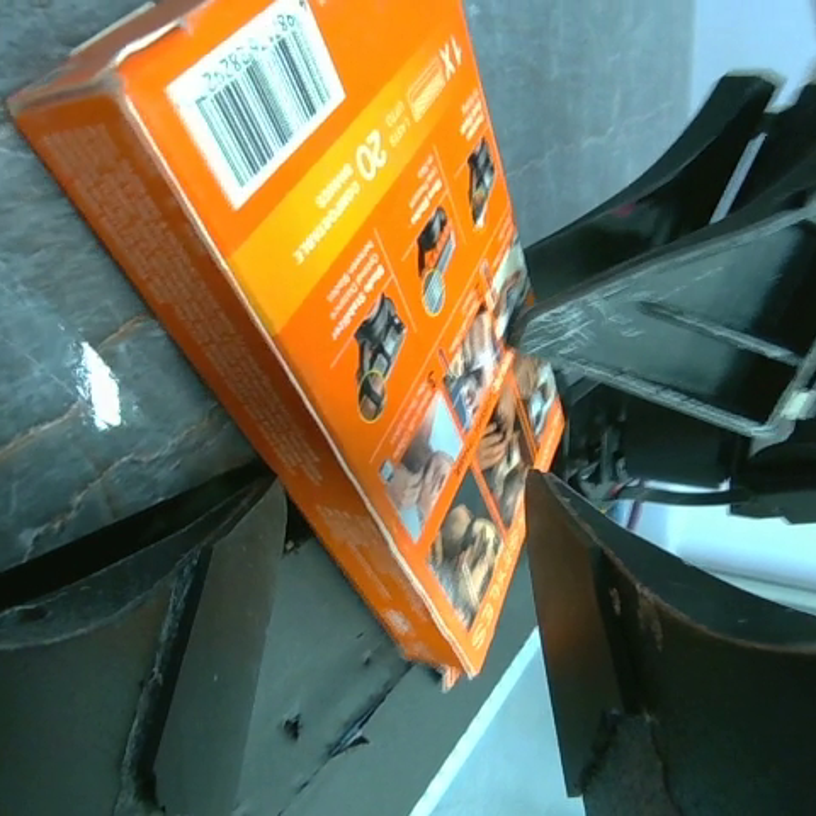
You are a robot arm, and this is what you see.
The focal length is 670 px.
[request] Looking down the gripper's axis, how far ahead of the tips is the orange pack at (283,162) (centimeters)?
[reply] 1.5 centimeters
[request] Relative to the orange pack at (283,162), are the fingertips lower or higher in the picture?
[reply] lower
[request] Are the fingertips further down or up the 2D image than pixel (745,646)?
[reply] up
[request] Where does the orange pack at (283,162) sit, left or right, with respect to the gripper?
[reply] left
